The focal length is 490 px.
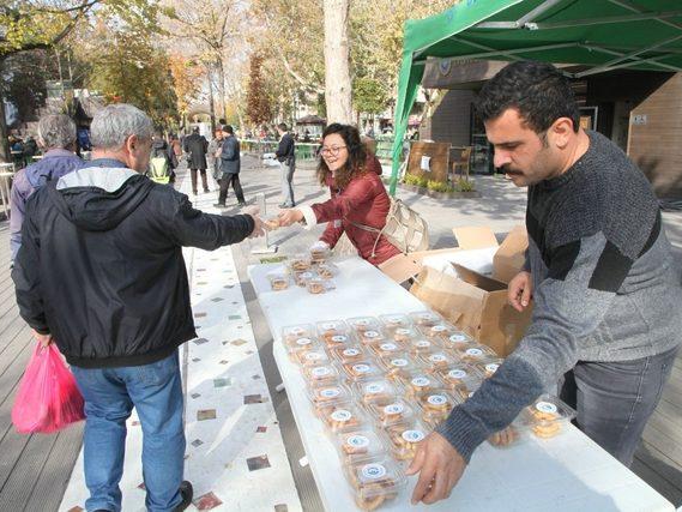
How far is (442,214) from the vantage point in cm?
1002

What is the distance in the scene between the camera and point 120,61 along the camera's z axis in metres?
24.7

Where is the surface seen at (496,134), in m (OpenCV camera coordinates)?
(0.40, -0.31, 1.25)

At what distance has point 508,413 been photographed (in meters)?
1.05

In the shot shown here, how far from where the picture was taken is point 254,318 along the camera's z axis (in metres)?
4.82

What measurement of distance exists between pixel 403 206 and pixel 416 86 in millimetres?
1108

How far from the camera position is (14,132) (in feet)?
135

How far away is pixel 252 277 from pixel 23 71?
53617 millimetres

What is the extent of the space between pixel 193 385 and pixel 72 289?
1.91 m

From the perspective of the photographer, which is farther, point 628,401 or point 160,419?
point 160,419

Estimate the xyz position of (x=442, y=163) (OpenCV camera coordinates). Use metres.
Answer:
(2.64, -2.39, 12.67)

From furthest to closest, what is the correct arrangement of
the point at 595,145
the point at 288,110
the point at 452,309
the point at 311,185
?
the point at 288,110
the point at 311,185
the point at 452,309
the point at 595,145

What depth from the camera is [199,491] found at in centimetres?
246

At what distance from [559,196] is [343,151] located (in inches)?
87.8

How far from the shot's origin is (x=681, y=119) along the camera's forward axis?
34.8ft

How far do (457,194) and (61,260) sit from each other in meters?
11.1

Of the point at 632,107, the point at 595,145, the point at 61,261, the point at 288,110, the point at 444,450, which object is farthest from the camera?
the point at 288,110

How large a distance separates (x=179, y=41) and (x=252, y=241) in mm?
25876

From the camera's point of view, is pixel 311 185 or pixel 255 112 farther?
pixel 255 112

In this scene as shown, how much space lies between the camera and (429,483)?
1025 mm

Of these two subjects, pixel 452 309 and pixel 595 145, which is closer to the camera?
pixel 595 145

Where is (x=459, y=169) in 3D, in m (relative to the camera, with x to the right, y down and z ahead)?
(3.61, -2.63, 14.89)

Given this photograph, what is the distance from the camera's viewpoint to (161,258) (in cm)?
186
